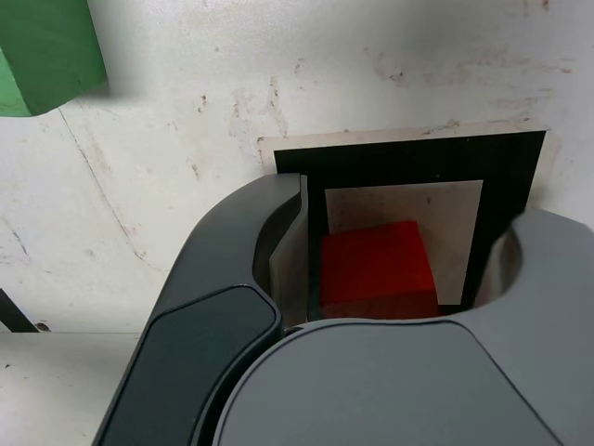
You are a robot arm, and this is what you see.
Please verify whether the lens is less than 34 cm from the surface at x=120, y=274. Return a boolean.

true

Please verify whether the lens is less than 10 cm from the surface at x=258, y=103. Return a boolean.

false

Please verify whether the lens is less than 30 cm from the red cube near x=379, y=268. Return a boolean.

true

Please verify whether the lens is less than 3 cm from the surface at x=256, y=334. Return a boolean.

false

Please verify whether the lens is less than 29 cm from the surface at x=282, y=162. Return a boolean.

true

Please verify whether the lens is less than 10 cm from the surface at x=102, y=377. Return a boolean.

false

